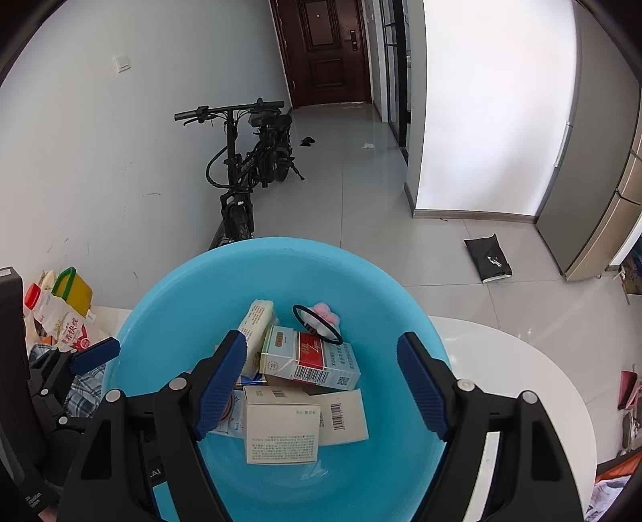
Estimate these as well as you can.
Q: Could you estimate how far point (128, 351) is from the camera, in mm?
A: Somewhere near 183 millimetres.
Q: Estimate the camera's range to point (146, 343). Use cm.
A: 20.3 centimetres or so.
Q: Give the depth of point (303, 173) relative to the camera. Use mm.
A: Estimated at 1908 millimetres.
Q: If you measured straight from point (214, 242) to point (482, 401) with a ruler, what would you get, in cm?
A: The distance is about 160.1 centimetres.
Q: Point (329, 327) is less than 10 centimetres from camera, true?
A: no
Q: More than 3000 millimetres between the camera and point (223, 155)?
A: no
